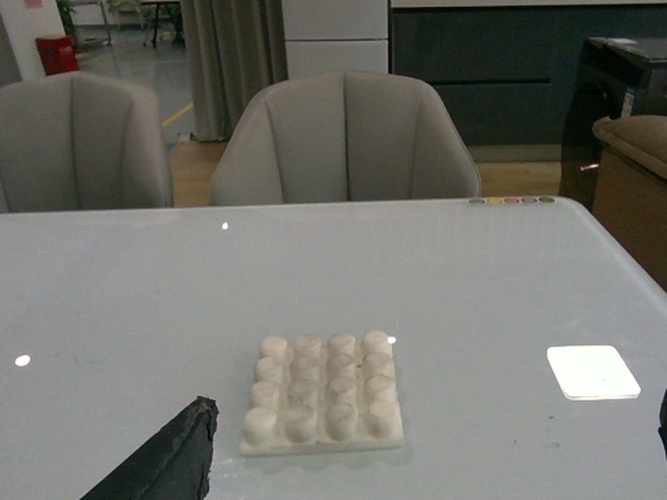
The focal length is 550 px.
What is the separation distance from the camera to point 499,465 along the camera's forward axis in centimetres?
40.6

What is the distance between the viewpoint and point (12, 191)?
1121 millimetres

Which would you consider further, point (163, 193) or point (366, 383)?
point (163, 193)

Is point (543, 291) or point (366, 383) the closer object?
point (366, 383)

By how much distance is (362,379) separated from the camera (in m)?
0.506

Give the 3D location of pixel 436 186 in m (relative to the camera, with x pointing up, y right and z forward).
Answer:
(0.114, 0.187, 0.979)

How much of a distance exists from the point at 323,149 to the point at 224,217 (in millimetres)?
262

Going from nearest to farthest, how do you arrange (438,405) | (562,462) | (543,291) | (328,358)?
(562,462) < (438,405) < (328,358) < (543,291)

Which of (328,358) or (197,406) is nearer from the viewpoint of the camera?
(197,406)

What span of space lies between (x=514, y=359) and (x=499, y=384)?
42 mm

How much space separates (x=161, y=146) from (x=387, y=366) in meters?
0.700

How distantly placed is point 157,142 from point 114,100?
115mm

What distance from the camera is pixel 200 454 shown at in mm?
93

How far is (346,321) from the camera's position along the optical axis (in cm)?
59.7

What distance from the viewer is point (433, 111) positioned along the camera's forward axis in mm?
994

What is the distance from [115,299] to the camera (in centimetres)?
66.8

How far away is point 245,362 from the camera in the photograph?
0.538 metres

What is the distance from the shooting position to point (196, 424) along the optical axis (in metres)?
0.092

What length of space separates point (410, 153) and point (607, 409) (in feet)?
2.143

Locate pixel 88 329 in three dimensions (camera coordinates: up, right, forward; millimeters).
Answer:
(-88, -266, 606)

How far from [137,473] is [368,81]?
101.9cm

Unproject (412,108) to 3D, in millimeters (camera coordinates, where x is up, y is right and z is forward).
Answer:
(258, 145, 1004)

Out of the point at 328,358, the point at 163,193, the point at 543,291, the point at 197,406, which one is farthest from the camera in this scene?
the point at 163,193
